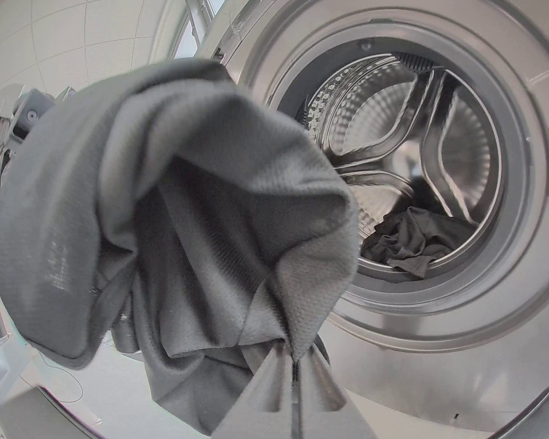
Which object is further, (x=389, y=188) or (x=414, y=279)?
(x=389, y=188)

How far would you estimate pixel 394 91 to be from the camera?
329 mm

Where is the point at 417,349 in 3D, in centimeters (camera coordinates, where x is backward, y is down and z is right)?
(-16.5, 16.5, 18.4)

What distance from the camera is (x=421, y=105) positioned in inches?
11.62

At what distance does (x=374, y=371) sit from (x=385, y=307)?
15.9cm

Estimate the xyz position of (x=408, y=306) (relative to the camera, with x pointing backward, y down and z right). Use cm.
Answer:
(-17.1, 9.9, 15.7)

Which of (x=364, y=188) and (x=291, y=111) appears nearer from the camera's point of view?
(x=291, y=111)

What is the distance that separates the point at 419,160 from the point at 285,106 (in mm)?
311

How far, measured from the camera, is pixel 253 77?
0.802 feet

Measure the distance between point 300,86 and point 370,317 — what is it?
32.2 cm

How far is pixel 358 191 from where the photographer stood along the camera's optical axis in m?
0.496

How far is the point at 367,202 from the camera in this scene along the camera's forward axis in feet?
1.604

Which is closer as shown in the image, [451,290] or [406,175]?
[451,290]

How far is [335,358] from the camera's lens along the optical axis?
0.304m

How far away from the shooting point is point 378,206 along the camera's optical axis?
46.3 cm

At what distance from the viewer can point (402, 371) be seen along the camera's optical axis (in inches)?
7.40

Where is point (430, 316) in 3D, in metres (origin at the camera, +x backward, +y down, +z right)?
(-0.150, 0.106, 0.175)

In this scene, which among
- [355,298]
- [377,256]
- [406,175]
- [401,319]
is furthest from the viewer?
[406,175]

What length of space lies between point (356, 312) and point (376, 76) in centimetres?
47.1

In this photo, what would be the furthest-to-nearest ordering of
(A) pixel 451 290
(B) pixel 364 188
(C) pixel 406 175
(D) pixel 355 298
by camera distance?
(B) pixel 364 188 → (C) pixel 406 175 → (D) pixel 355 298 → (A) pixel 451 290

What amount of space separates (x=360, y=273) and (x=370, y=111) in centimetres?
38.9

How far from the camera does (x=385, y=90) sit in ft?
1.132

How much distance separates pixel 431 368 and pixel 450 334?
0.243ft
